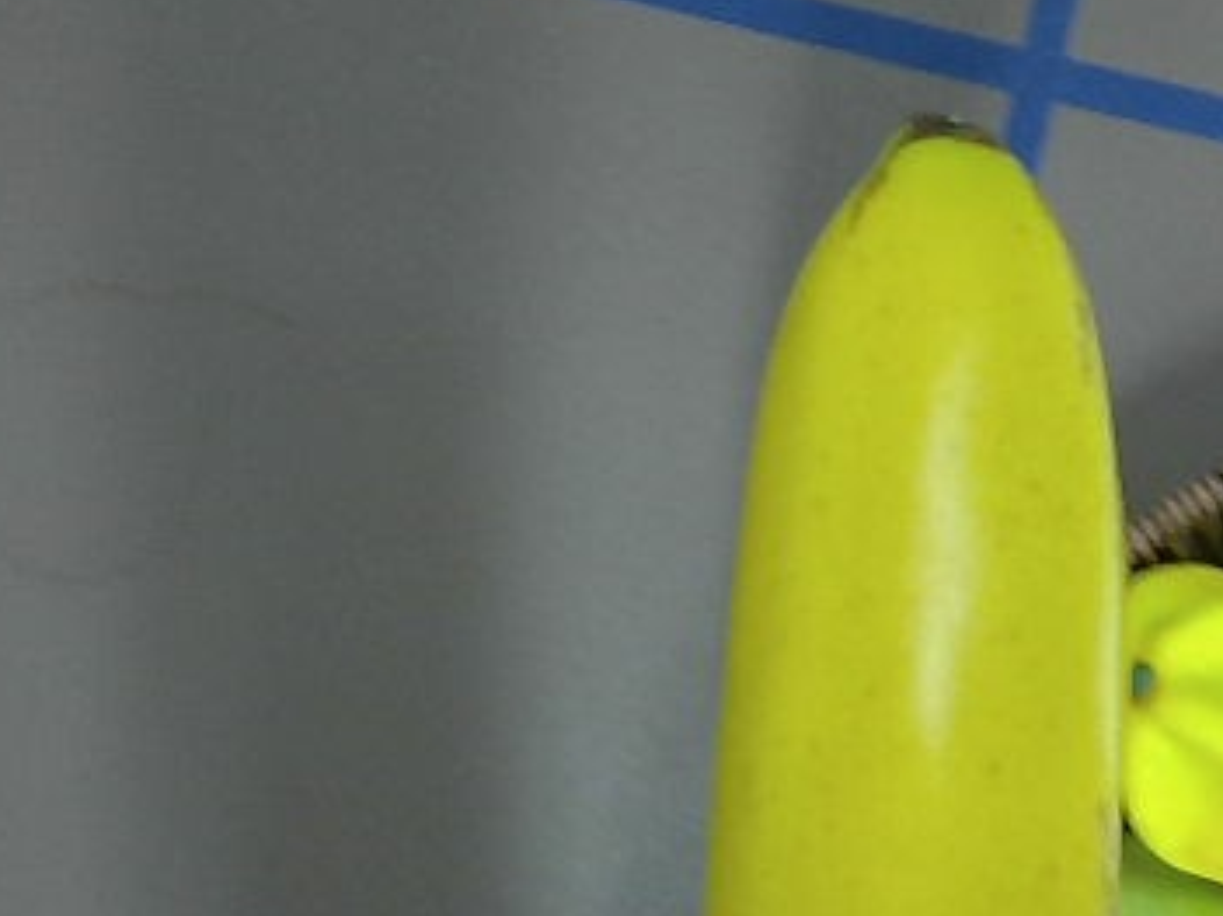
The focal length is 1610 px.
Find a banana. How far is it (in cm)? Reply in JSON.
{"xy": [914, 827], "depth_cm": 13.8}
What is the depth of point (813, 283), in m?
0.162
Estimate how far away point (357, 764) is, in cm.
38.7
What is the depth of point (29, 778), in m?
0.388
